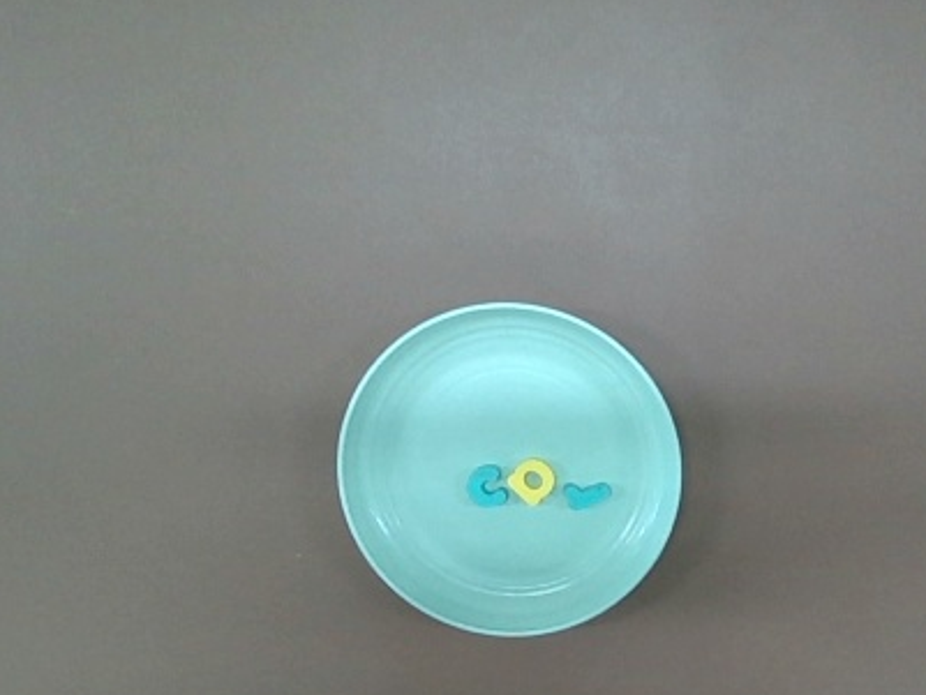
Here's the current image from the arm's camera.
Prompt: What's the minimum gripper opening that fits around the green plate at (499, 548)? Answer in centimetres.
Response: 19.7 centimetres.

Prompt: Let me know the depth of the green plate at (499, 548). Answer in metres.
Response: 0.545 metres.

